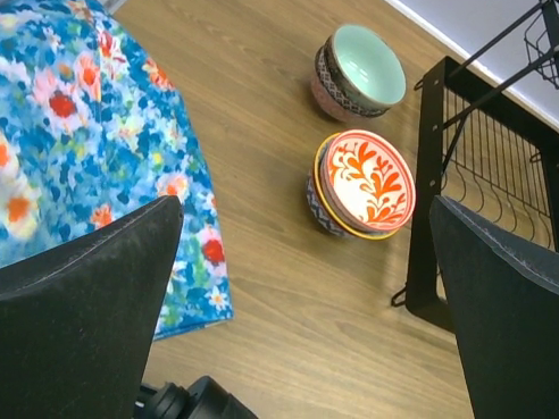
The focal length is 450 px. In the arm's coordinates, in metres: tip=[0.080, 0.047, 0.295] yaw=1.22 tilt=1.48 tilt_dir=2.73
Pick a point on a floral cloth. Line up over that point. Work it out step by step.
Floral cloth: at (74, 128)
Where the gripper would land: (133, 347)
Offset right in the picture ≈ -0.091 m
Offset up in the picture ≈ 0.154 m
Picture right, in the arm's axes = (cos(yaw), sin(yaw)) = (cos(1.22), sin(1.22)) = (0.344, 0.939)
Picture up, in the arm's axes = (-sin(yaw), cos(yaw)) = (-0.939, 0.344)
Move = offset right * picture right + offset up * picture up = -0.091 * (0.344, 0.939) + 0.154 * (-0.939, 0.344) = (-0.176, -0.032) m
New position = tip + move = (0.080, 0.047) + (-0.176, -0.032) = (-0.096, 0.015) m
Length of the move = sqrt((-0.176)^2 + (-0.032)^2) = 0.179 m
Lined up before moving (within 0.02 m)? 0.179 >= 0.02, so no
